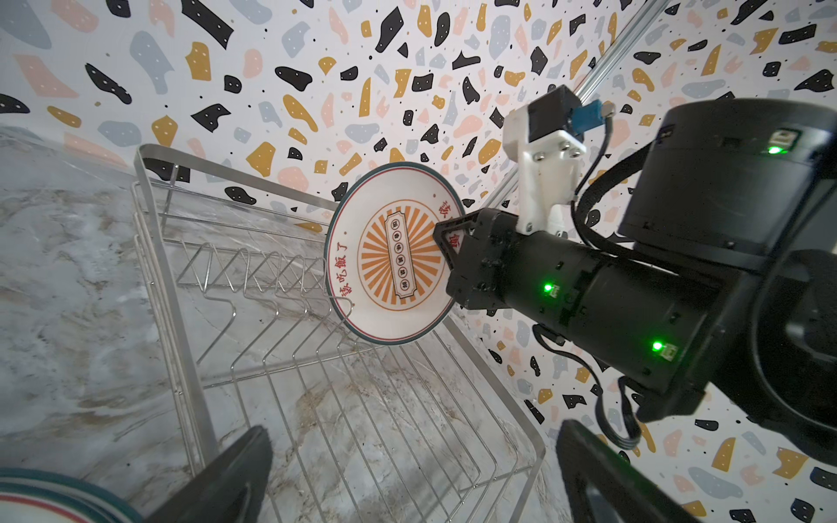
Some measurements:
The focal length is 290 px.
[request] sideways move needed to align with the sunburst plate @ 393,263?
[reply] 0.7 inches left.
[request] In the direction the gripper is pointing, how far off is the sunburst plate @ 393,263?
[reply] Around 9.1 inches.
